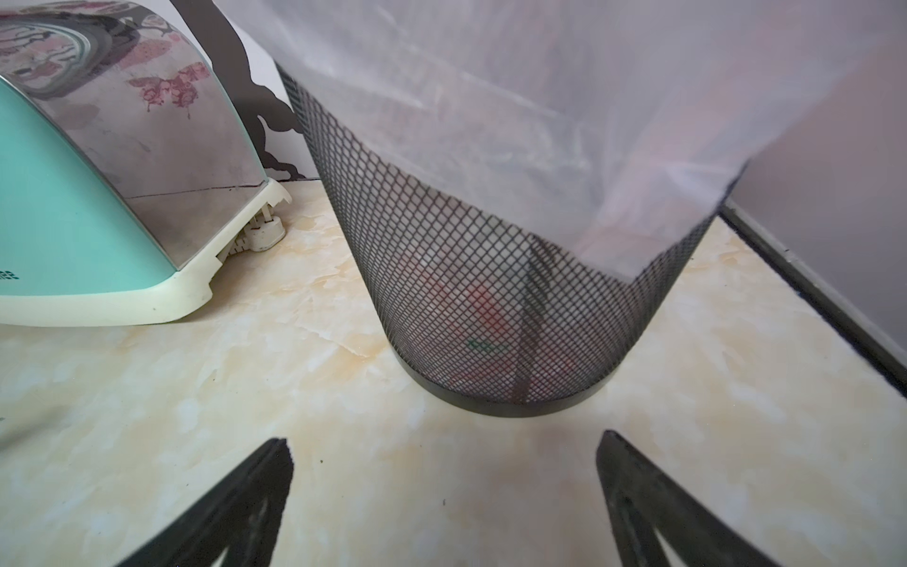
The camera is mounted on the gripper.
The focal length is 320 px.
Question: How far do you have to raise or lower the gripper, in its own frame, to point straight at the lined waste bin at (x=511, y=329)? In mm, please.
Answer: Up: 5mm.

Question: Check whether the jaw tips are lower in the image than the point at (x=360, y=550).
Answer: No.

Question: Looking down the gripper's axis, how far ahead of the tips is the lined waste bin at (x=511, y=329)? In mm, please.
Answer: 52mm.

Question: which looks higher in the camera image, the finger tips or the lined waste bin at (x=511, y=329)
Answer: The lined waste bin at (x=511, y=329).

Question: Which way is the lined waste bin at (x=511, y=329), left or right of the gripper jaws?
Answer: Right.

